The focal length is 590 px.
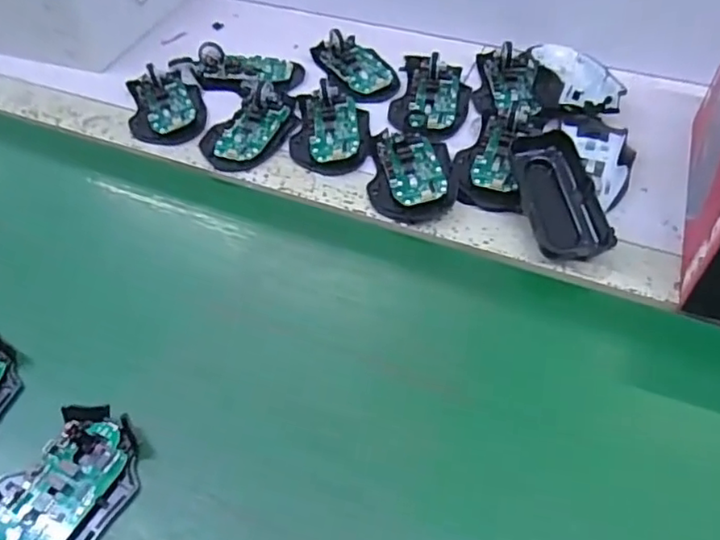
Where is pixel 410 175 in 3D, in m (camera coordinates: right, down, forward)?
(0.043, -0.080, 0.499)

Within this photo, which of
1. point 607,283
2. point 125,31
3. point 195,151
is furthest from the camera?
point 125,31

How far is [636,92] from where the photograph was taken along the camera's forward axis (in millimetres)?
561

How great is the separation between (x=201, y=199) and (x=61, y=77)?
0.268 metres

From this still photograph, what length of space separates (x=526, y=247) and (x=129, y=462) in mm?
318

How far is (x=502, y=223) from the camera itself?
1.567ft

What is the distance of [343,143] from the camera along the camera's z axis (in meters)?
0.535

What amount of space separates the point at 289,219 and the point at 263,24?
33.8cm

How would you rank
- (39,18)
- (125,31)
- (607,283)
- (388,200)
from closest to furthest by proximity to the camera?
(607,283)
(388,200)
(39,18)
(125,31)

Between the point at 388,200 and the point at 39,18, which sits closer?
the point at 388,200

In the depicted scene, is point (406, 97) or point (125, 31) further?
point (125, 31)

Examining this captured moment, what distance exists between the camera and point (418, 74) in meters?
0.602

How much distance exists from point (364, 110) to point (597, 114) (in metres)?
0.213

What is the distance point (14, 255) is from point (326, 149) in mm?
272

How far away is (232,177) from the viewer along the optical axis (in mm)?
530

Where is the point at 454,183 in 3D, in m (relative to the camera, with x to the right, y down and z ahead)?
(0.078, -0.072, 0.493)

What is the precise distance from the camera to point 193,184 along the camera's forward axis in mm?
526

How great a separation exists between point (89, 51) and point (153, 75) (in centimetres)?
9.3

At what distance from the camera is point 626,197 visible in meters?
0.498

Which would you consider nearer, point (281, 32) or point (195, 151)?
point (195, 151)

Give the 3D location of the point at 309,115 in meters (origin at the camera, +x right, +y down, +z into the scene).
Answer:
(-0.049, -0.149, 0.570)

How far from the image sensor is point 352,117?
0.560 m

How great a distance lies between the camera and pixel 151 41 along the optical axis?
68.4 cm
